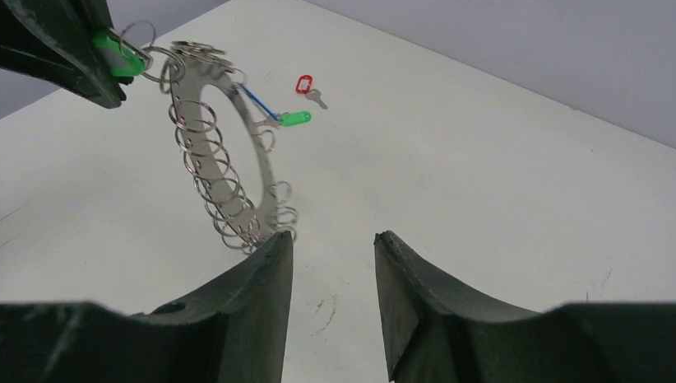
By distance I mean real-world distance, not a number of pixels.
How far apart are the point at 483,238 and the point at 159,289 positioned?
371mm

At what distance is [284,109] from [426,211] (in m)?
0.269

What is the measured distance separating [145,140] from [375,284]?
0.396m

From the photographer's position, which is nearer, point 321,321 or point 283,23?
point 321,321

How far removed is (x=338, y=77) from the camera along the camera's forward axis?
1.963 ft

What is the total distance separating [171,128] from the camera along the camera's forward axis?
53.6cm

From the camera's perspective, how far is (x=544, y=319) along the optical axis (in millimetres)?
35

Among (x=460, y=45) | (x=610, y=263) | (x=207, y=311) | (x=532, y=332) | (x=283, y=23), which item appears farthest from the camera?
(x=283, y=23)

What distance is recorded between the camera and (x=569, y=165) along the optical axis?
1.551ft

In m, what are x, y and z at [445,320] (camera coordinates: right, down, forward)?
(0.018, 0.021, 0.058)

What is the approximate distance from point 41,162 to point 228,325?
0.602m

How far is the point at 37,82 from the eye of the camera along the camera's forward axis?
0.611 metres

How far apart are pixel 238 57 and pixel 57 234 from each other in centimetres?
39.8

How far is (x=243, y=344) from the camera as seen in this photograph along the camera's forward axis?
7.0 centimetres

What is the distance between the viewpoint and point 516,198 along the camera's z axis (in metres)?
0.445

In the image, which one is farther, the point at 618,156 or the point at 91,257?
the point at 618,156

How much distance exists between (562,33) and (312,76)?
0.368 meters

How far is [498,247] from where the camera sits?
0.406 m

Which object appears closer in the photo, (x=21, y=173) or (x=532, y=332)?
(x=532, y=332)

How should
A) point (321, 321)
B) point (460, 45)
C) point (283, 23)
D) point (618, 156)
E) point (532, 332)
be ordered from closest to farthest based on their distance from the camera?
point (532, 332) < point (321, 321) < point (618, 156) < point (460, 45) < point (283, 23)

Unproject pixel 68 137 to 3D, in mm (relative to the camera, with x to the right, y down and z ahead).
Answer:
(-407, -82, 530)

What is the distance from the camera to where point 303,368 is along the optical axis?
33.6 centimetres

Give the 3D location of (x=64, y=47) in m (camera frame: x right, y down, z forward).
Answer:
(-0.100, -0.053, 0.129)
